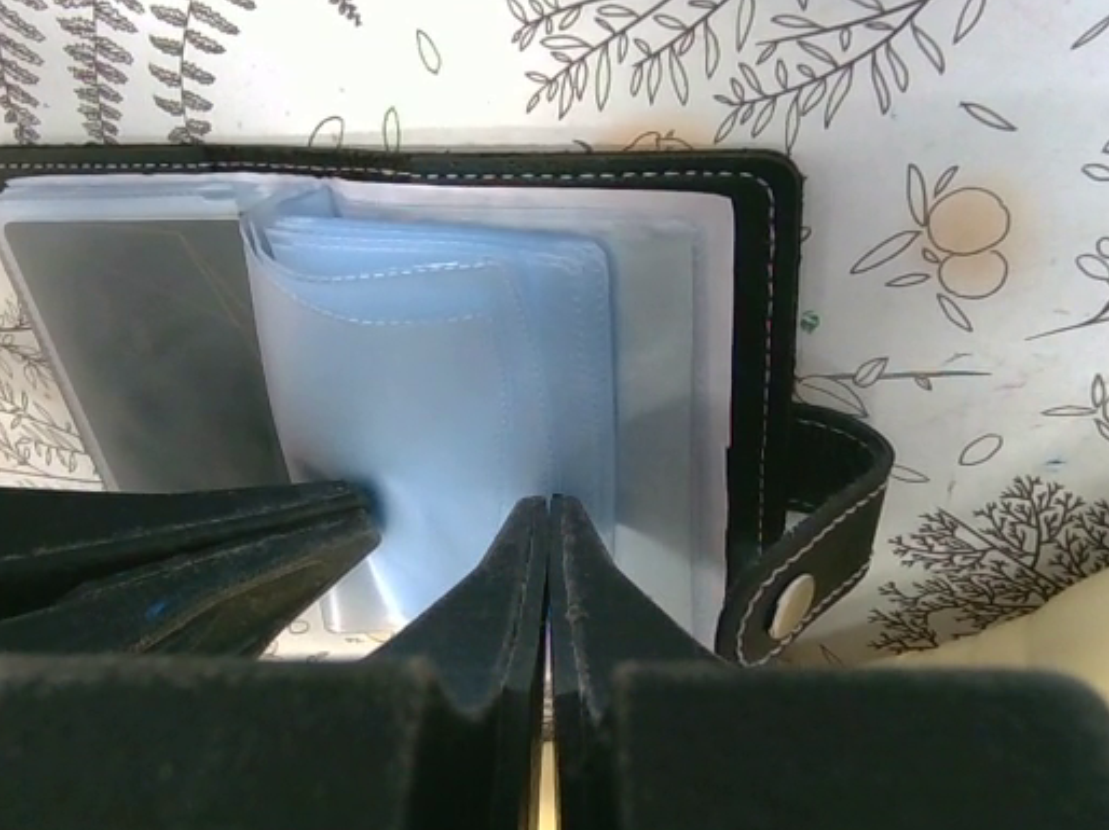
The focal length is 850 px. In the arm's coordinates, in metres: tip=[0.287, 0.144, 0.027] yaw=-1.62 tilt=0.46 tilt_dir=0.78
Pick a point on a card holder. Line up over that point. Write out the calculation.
Card holder: at (812, 466)
Spot straight below the gripper: (576, 471)
Error right in the picture ≈ 0.042 m
Error up in the picture ≈ 0.015 m
Picture right, in the arm's axes = (cos(yaw), sin(yaw)) = (cos(-1.62), sin(-1.62)) = (-0.049, -0.999)
Picture up, in the arm's axes = (-sin(yaw), cos(yaw)) = (0.999, -0.049)
Move = error right · picture right + error up · picture up = 0.042 · (-0.049, -0.999) + 0.015 · (0.999, -0.049) = (0.013, -0.043) m
Target = tip + move = (0.287, 0.144) + (0.013, -0.043) = (0.300, 0.101) m
Length of the move = √(0.013² + (-0.043)²) = 0.045 m
Already lined up (within 0.02 m)? 0.045 ≥ 0.02, so no
